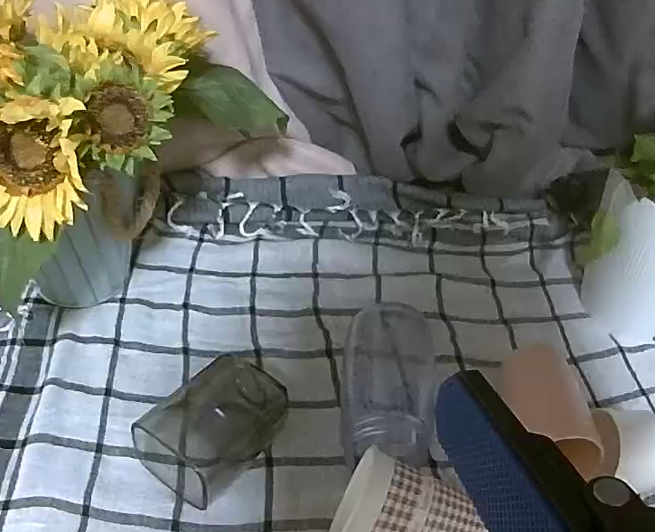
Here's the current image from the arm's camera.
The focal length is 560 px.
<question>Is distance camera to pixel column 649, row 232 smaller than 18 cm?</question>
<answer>no</answer>
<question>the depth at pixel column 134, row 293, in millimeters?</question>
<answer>around 496 mm</answer>
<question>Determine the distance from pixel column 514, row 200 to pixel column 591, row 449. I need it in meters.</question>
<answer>around 0.339 m</answer>
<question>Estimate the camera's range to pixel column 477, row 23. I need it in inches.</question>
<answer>around 19.4 in</answer>
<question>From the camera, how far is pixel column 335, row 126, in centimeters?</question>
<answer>around 60.7 cm</answer>
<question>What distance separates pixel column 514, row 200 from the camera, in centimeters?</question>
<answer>around 62.6 cm</answer>
